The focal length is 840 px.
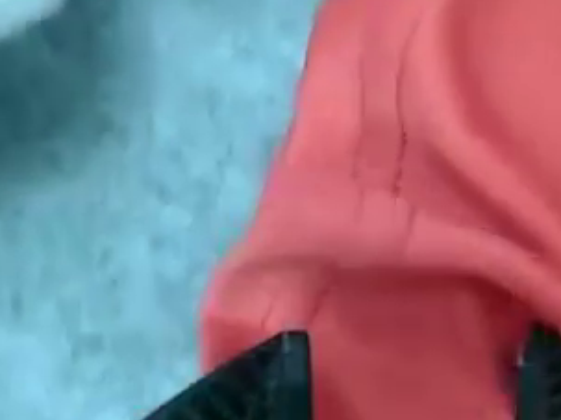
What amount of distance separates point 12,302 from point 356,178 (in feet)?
0.225

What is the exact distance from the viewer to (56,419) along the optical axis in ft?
0.536

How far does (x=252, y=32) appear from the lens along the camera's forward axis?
0.133m

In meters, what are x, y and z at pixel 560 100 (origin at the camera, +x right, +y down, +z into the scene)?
(0.041, -0.016, 0.122)

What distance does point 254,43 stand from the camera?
0.134 meters

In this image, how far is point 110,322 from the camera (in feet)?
0.507

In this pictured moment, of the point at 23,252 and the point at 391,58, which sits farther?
the point at 23,252

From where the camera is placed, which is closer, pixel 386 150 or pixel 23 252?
pixel 386 150

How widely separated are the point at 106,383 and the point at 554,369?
0.276ft

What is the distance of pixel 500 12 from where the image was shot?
0.389 feet

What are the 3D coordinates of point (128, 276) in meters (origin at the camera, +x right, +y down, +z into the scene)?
(-0.027, 0.012, 0.151)

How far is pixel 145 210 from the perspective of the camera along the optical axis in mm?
146

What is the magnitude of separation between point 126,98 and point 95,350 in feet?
0.158

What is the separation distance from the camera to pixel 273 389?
0.116 m

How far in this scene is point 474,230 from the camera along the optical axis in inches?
4.91

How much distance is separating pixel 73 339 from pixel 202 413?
5.4 cm

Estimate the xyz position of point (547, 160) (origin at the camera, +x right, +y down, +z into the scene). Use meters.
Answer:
(0.040, -0.007, 0.124)

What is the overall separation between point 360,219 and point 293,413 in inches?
1.17

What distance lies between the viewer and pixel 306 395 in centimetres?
11.9
